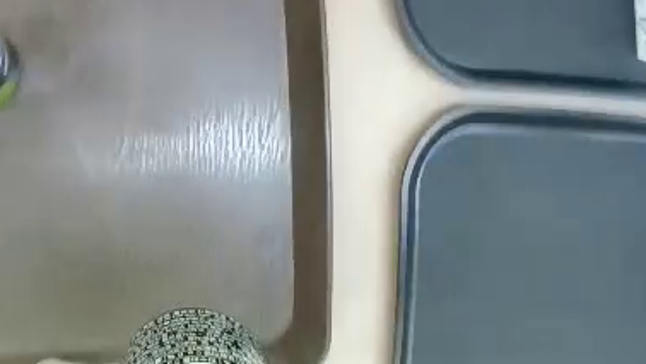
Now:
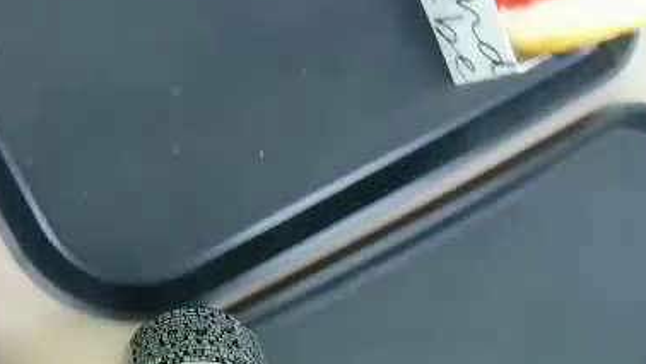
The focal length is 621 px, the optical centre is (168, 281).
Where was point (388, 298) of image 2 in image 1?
[567, 157]
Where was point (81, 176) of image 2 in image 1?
out of view
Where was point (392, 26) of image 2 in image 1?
[618, 8]
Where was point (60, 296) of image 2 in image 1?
[396, 43]
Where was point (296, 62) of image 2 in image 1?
out of view
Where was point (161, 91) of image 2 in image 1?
out of view
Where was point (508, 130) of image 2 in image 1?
out of view
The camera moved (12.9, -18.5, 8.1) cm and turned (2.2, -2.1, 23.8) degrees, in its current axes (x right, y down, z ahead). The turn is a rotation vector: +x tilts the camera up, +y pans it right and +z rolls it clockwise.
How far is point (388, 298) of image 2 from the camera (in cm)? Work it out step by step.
Match in image 1: (567, 157)
Lens distortion: too large to triangulate
Estimated depth ≈ 27.3 cm
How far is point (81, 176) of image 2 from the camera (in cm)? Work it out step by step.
Match in image 1: out of view, so can't triangulate
Estimated depth ≈ 25.3 cm
